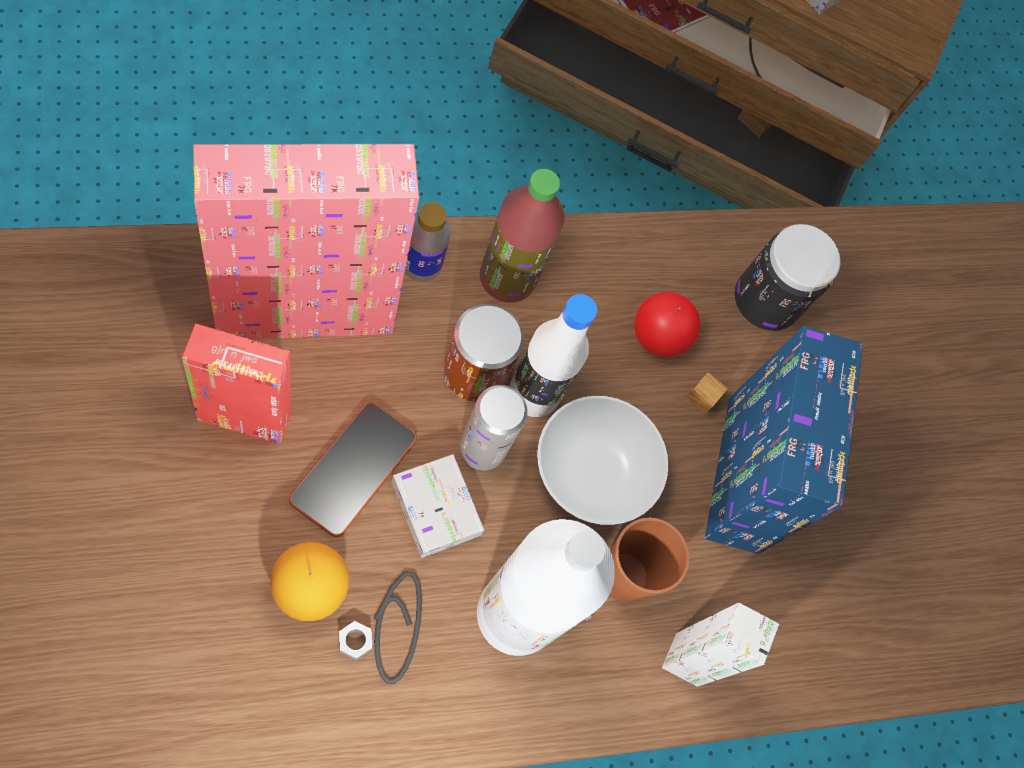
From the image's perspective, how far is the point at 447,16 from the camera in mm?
2592

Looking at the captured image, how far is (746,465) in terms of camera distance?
3.916 ft

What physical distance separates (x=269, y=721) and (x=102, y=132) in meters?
1.600

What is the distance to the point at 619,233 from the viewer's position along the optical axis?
1.391 m

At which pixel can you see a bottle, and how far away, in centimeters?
(546, 587), 95.7 centimeters

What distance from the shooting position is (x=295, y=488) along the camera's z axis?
1.202m

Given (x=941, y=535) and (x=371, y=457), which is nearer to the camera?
(x=371, y=457)

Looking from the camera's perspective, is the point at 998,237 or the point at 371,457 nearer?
the point at 371,457

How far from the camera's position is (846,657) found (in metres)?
1.251

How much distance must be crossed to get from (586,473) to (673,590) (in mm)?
159

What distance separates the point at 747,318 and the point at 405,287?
1.351 ft

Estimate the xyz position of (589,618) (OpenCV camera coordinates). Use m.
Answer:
(0.082, 0.249, 1.206)

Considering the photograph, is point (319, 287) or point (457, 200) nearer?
point (319, 287)

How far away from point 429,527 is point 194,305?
0.364m

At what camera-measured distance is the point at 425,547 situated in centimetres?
118.4

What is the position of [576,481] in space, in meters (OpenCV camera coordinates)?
(0.072, 0.108, 1.264)

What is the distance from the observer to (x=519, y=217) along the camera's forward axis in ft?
3.867

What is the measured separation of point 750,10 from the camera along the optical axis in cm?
212.3
